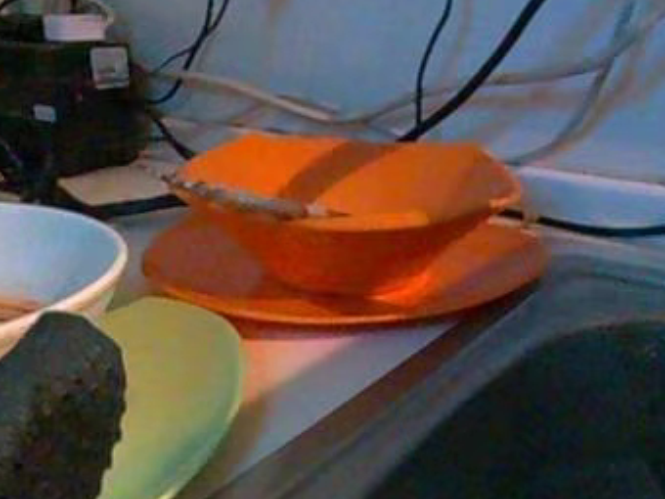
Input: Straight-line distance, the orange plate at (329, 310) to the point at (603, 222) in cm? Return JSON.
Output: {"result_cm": 22.2}
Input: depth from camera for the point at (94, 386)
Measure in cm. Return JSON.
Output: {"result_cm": 8.7}
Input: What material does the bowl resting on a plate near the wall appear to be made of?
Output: It appears to be made of plastic.
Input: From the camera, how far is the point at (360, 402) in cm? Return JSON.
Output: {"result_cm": 31.2}
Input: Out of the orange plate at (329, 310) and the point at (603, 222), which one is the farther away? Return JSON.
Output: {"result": "point at (603, 222)"}
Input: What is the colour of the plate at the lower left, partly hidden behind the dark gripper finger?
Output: The plate is light green.
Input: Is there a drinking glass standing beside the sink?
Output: No, there is no drinking glass visible beside the sink.
